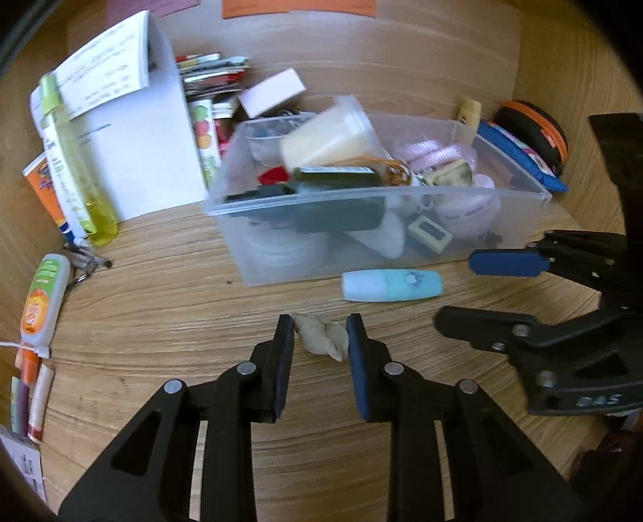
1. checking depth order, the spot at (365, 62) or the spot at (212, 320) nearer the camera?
Measured from the camera, the closer of the spot at (365, 62) and the spot at (212, 320) is the spot at (212, 320).
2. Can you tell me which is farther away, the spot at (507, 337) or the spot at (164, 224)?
Checking the spot at (507, 337) against the spot at (164, 224), the farther from the camera turns out to be the spot at (164, 224).
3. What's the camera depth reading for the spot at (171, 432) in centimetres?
The spot at (171, 432) is at a depth of 4.5 cm.
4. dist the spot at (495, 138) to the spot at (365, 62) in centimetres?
A straight line from the spot at (495, 138) to the spot at (365, 62) would be 23.6 cm long.
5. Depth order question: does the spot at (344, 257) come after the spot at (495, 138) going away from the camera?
no
